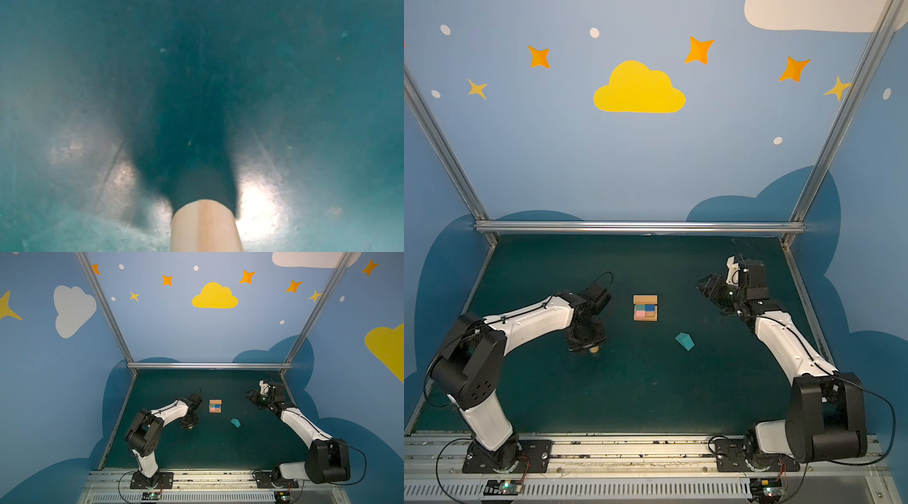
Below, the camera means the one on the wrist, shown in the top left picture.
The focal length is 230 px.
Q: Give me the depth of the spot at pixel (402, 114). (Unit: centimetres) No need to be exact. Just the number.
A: 10
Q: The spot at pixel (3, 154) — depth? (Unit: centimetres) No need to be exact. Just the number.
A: 9
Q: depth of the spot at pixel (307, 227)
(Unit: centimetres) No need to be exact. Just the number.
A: 11
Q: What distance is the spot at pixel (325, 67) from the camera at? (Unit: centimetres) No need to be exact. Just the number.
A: 9
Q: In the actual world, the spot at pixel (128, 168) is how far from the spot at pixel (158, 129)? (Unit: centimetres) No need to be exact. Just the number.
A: 2
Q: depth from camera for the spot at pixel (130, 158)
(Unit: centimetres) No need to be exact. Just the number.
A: 9
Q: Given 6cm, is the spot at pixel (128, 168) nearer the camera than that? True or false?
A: False.
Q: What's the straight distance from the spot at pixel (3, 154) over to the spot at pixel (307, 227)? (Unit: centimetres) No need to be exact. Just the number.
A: 14
